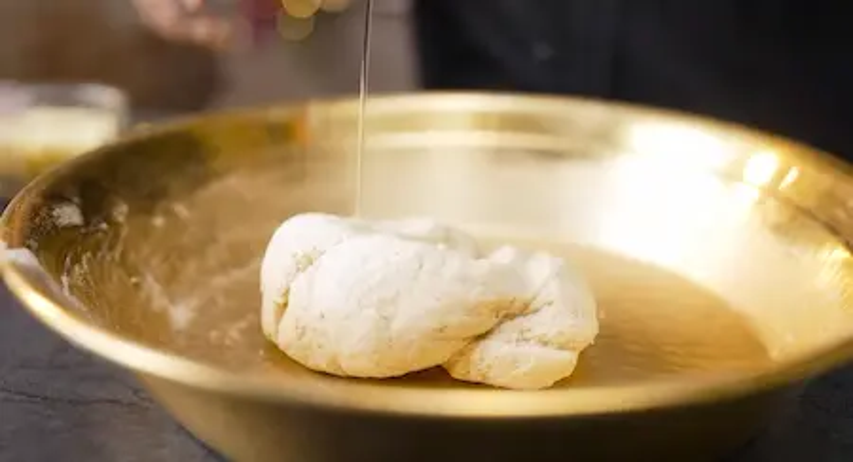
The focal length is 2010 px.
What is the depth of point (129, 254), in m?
0.96
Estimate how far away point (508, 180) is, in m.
1.08
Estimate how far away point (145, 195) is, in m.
1.00
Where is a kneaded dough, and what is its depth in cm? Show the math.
Position in the image: (421, 302)
Opposite edges: (262, 279), (596, 328)
Size in pixels = sqrt((596 - 262)^2 + (328 - 279)^2) = 338 px
Physical size ≈ 14.5 cm
Distance = focal length * physical size / size in pixels = 2010 * 14.5 / 338 = 86.2 cm
